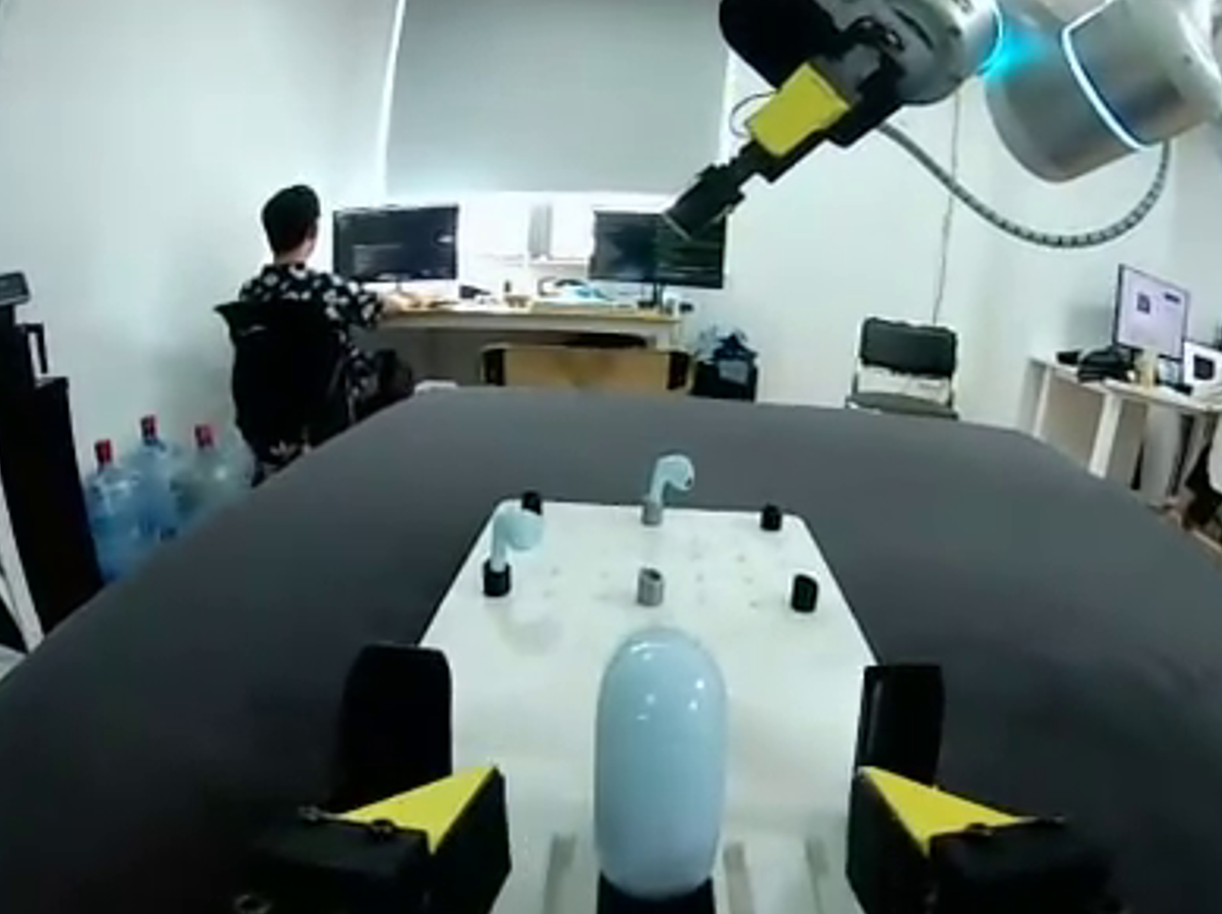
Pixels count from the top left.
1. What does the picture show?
A robot gripper's view of a pale rounded case and two earbuds on a white board, in a room where a person works at a desk.
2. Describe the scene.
A gripper with black fingers and yellow parts faces a white board on a dark grey table, with a glossy rounded case and two earbuds standing in small holders. A robot arm reaches in from the upper right. Behind the table, a person sits at a desk with monitors, and large water bottles stand on the floor at the left.
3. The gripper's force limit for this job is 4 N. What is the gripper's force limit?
The gripper's force limit is 4 N.
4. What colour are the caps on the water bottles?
Red.
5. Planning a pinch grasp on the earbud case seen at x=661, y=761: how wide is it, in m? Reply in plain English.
About 0.022 m.
